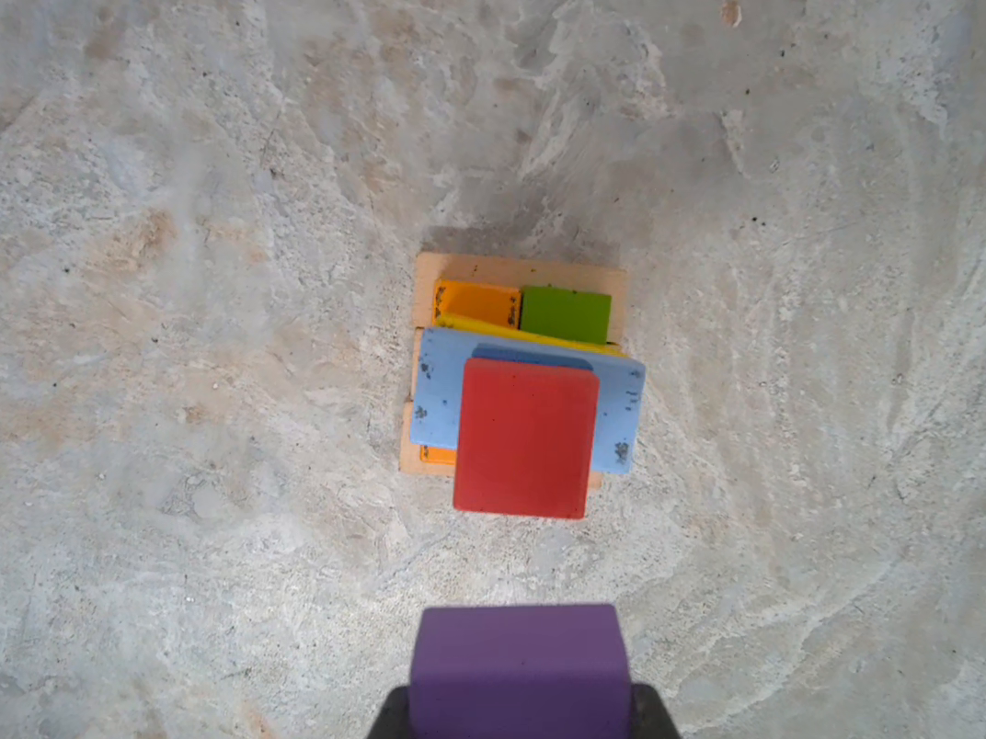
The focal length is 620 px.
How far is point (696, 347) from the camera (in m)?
0.243
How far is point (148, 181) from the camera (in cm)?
21.9
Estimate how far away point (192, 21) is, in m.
0.213
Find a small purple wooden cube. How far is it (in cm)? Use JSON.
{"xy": [517, 674], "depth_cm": 8.3}
